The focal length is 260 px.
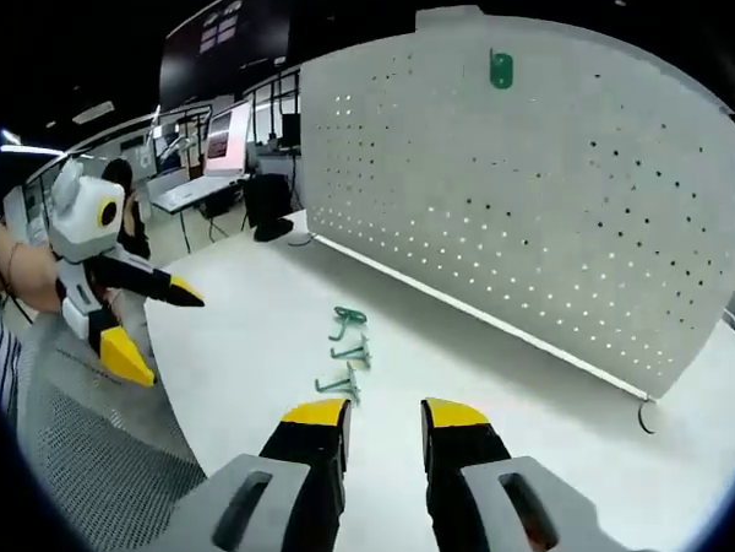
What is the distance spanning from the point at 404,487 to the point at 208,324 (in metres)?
0.317

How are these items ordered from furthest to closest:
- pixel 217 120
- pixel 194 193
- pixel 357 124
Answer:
pixel 217 120 > pixel 194 193 > pixel 357 124

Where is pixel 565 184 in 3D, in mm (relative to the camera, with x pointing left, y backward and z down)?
(-195, -190, -92)

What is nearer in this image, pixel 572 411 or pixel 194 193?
pixel 572 411

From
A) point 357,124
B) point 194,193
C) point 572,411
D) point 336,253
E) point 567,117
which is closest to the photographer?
point 567,117

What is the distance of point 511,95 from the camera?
18.6cm

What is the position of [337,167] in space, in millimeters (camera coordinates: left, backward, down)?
(52, -409, -183)

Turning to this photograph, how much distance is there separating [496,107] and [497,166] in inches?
2.64

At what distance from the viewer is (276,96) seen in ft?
13.862

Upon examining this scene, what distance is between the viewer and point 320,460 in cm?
6.1

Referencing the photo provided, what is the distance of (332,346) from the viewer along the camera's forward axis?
294 millimetres

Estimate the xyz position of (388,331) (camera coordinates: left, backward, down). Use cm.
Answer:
(-2.6, -31.5, 6.9)

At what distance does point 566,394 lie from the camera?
209mm

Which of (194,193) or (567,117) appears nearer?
(567,117)

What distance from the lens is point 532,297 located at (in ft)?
0.866

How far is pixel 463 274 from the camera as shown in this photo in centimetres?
32.5

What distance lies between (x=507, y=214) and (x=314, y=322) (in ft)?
0.886

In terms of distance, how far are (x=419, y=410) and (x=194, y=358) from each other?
27.3 centimetres

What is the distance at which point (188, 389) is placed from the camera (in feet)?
0.730

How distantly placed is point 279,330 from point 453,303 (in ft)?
0.788

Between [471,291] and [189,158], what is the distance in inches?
190.49

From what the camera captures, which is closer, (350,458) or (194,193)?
(350,458)

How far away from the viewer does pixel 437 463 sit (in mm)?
60
